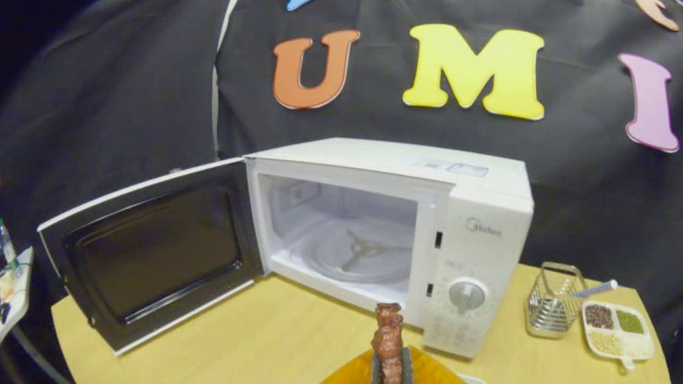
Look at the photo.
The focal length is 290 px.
Q1. How far does the camera sit from point (506, 380)? Reply in plain English.
A1. Maybe 0.238 m.

Q2. camera to point (205, 315) distance pls
Reply in plain English.
A2. I'd estimate 0.415 m.

Q3. What is the distance between point (151, 223) and point (183, 167), measured point to point? Reply in plain English.
A3. Just about 0.699 m.

